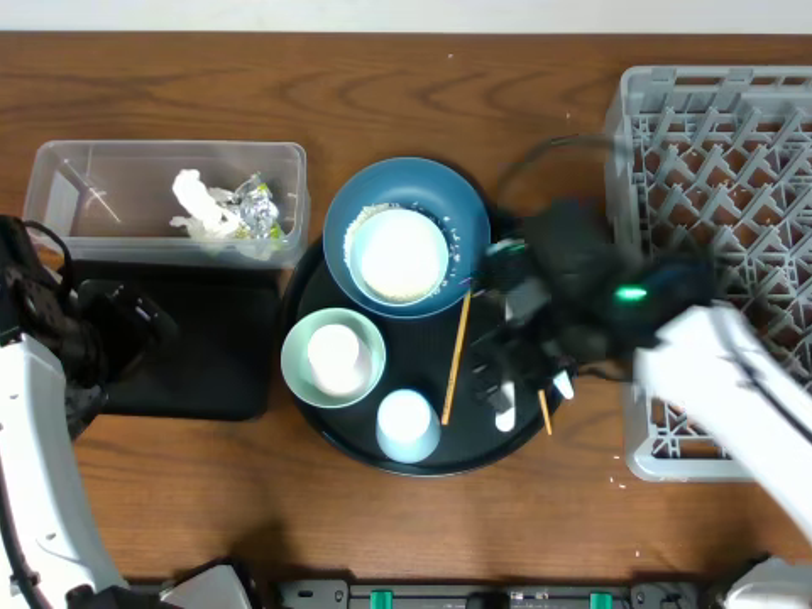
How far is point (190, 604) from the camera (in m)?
0.58
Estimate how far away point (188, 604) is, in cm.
57.5
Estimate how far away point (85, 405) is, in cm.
65.5
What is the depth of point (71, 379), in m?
0.61
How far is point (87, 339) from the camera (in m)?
0.61
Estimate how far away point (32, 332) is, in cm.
49.0
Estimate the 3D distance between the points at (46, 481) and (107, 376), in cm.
23.8
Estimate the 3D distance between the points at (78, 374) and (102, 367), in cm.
2.6
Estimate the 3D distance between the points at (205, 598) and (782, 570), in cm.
47.1
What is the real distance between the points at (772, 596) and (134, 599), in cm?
46.4
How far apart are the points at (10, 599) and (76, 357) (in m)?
0.23
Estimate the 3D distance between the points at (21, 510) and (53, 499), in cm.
1.6
